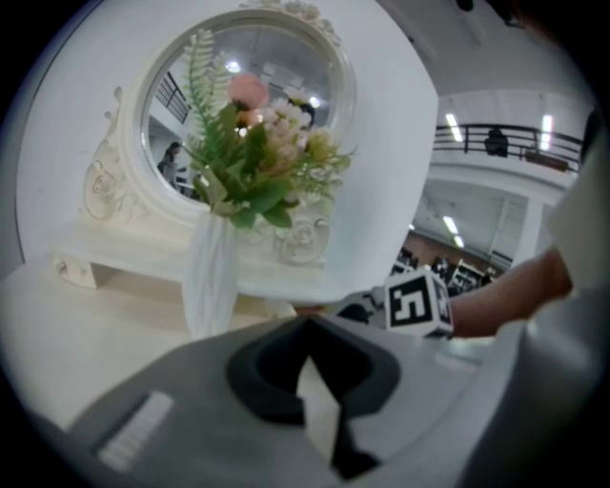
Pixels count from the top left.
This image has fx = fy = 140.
the spot at pixel (277, 230) distance from viewpoint: 33.7 centimeters
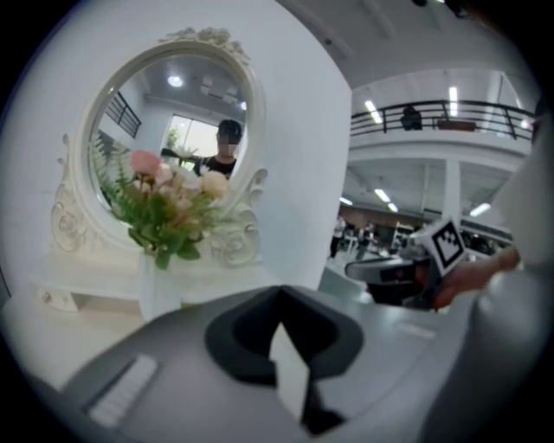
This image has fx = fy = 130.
the spot at pixel (252, 260) distance from viewpoint: 41.8 centimeters
